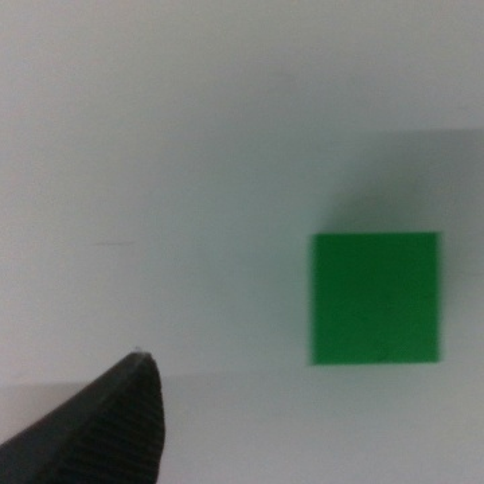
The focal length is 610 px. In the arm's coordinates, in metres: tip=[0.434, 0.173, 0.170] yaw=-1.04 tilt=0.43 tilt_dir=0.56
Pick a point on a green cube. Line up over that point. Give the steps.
Green cube: pixel (375, 291)
Going straight down, the gripper lands at: (333, 345)
Gap right in the image ~ 0.016 m
Gap up in the image ~ 0.022 m
Image right, in the arm's axes = (cos(yaw), sin(yaw)) = (cos(-1.04), sin(-1.04)) = (0.506, -0.862)
Image up, in the arm's axes = (-sin(yaw), cos(yaw)) = (0.862, 0.506)
Move = gap right * image right + gap up * image up = 0.016 * (0.506, -0.862) + 0.022 * (0.862, 0.506) = (0.027, -0.003) m
Target = tip + move = (0.434, 0.173) + (0.027, -0.003) = (0.461, 0.170) m
Length of the move = sqrt(0.027**2 + (-0.003)**2) = 0.027 m
Already lined up (within 0.02 m)? 0.027 >= 0.02, so no
